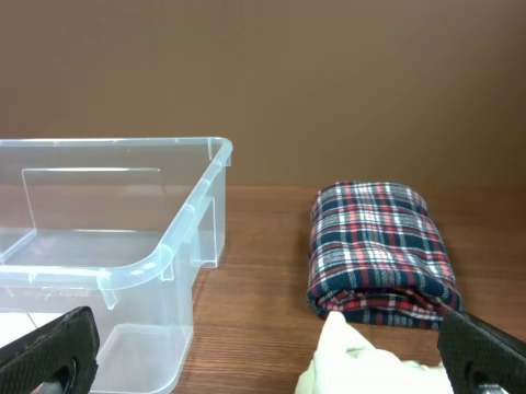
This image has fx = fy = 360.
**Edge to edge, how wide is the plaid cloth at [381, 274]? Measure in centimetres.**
13.7 cm

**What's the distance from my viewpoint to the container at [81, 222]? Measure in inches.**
19.8 in

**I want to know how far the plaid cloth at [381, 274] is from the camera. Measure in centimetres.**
32.3 cm

